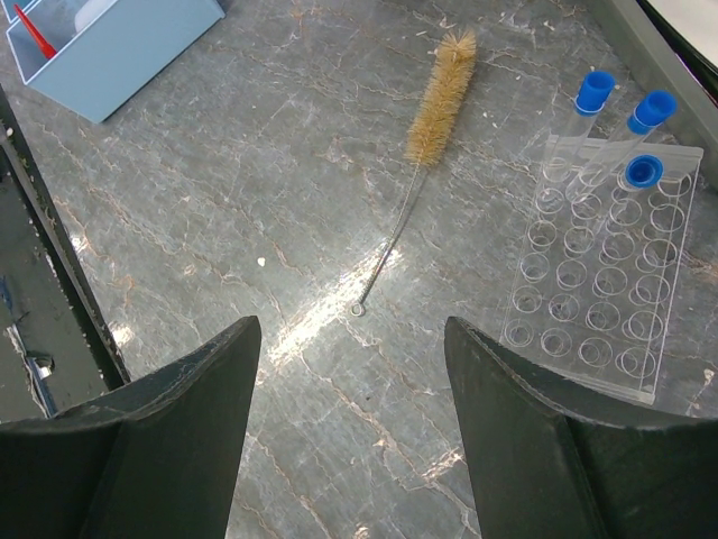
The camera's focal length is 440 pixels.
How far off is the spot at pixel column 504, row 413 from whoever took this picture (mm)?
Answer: About 92 millimetres.
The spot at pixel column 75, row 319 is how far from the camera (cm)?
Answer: About 39 centimetres.
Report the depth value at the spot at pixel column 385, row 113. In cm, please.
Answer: The spot at pixel column 385, row 113 sits about 33 centimetres away.
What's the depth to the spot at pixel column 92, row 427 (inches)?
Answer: 2 inches, roughly.
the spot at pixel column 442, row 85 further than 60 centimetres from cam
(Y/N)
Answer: N
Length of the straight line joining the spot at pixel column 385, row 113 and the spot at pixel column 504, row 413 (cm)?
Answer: It comes to 28 centimetres.
